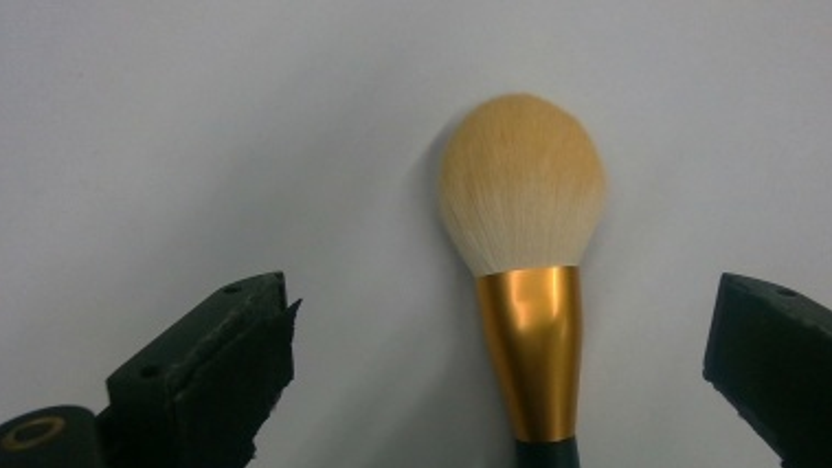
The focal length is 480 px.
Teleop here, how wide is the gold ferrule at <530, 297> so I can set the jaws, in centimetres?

2.4 centimetres

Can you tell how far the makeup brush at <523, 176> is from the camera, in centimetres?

12.5 centimetres

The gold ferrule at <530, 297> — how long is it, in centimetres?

4.5 centimetres

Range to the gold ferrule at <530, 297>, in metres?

0.128 metres

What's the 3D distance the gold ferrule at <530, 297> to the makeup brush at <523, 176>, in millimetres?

32 millimetres

